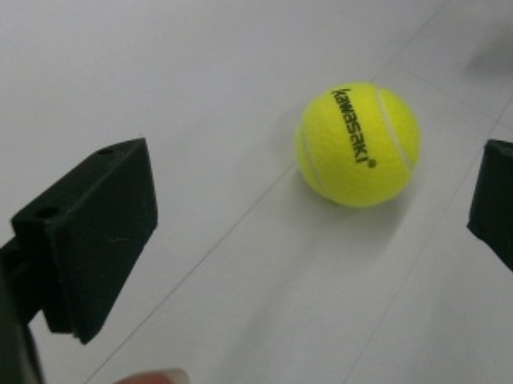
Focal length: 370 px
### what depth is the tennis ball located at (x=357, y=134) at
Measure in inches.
6.8

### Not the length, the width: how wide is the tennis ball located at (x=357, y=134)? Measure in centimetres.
6.0

